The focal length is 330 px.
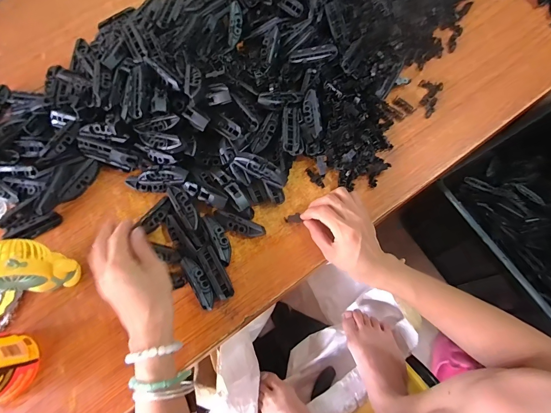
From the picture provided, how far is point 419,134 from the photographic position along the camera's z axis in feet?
1.534

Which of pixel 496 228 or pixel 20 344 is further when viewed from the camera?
pixel 496 228

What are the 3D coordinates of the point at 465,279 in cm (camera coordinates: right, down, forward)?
(51.3, 19.7, 86.4)

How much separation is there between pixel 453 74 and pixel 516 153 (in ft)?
1.796

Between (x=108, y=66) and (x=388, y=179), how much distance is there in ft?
1.352

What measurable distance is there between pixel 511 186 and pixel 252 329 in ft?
2.399

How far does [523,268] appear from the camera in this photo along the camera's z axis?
2.407ft

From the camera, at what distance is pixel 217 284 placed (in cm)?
40.1

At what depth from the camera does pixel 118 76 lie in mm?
454

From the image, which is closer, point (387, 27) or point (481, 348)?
point (481, 348)

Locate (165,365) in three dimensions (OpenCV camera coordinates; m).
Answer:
(-0.110, 0.161, 0.333)

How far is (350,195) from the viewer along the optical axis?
407 millimetres

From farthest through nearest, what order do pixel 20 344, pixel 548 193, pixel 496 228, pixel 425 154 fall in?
1. pixel 548 193
2. pixel 496 228
3. pixel 425 154
4. pixel 20 344

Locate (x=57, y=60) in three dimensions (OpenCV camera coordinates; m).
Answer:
(-0.360, -0.242, 0.556)

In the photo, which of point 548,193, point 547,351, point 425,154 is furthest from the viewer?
point 548,193

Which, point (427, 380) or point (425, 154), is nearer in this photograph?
point (425, 154)

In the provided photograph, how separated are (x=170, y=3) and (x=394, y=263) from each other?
0.525 metres

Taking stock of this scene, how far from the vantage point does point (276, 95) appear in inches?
17.44

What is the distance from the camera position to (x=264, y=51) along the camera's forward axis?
51.0 cm

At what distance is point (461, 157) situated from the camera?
45.5cm

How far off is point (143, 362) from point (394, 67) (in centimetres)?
49.3

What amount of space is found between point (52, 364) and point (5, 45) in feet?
1.798

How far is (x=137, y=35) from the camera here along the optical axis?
18.24 inches
